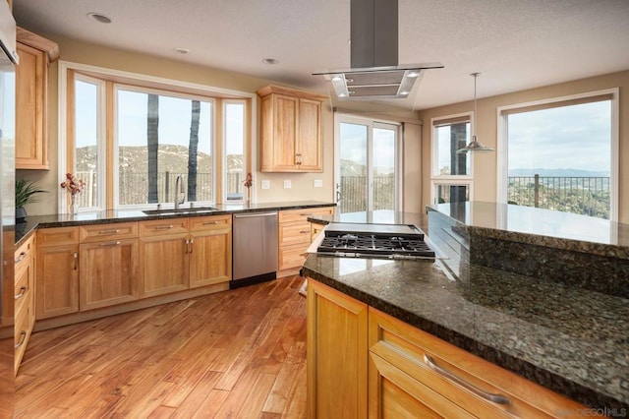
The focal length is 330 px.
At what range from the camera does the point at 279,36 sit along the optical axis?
3.09 m

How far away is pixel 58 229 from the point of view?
103 inches

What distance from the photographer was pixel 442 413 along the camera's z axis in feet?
2.67

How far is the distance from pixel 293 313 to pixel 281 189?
202cm

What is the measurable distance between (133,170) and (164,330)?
1892mm

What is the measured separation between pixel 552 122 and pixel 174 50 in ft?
16.4

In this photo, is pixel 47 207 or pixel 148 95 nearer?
pixel 47 207

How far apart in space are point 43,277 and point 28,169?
958mm

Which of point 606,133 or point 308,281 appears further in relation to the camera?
point 606,133

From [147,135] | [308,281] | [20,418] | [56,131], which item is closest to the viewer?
[308,281]

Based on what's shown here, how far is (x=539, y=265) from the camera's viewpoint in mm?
1151

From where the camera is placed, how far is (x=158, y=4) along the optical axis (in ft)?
8.26

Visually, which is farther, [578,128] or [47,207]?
[578,128]

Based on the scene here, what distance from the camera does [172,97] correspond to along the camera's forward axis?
390 centimetres

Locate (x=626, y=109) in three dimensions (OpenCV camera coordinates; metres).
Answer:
(3.77, -1.20, 3.99)

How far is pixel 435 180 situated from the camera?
614 cm

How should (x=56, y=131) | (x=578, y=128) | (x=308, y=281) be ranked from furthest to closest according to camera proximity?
(x=578, y=128) → (x=56, y=131) → (x=308, y=281)

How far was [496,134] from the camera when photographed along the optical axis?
519 cm

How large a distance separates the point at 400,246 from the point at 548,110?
4524 millimetres

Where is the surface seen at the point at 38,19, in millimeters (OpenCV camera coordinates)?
(-2284, -1576, 2736)

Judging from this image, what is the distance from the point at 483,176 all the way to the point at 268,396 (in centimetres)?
493

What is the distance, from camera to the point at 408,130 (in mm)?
6098

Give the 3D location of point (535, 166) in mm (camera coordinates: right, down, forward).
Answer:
(3272, -634, 4898)
